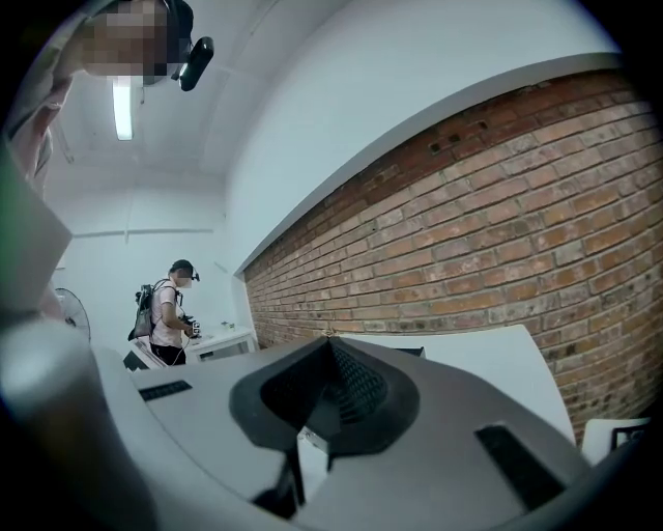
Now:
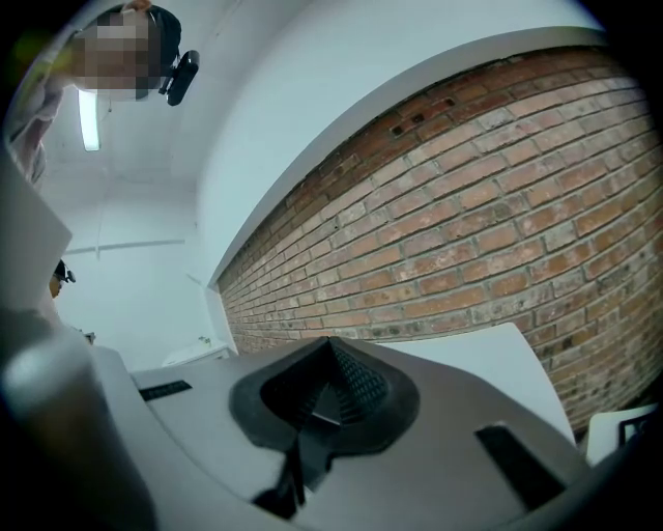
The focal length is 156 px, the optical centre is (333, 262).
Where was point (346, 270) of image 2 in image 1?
[380, 268]
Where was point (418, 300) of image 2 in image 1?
[443, 299]
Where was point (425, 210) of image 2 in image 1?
[455, 221]
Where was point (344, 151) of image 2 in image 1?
[385, 161]
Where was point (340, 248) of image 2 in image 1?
[376, 248]
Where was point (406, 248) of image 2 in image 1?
[437, 253]
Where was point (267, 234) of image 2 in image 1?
[303, 230]
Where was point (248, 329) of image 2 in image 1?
[272, 317]
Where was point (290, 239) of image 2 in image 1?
[327, 236]
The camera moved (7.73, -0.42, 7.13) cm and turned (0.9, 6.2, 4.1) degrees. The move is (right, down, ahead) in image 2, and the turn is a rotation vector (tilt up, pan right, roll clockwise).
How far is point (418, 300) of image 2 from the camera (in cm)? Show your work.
In image 1: (443, 299)
Lens distortion: too large to triangulate
Depth by eye ≈ 40.8 cm
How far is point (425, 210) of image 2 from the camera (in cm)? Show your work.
In image 1: (455, 221)
Lens distortion: too large to triangulate
Depth by eye ≈ 37.5 cm
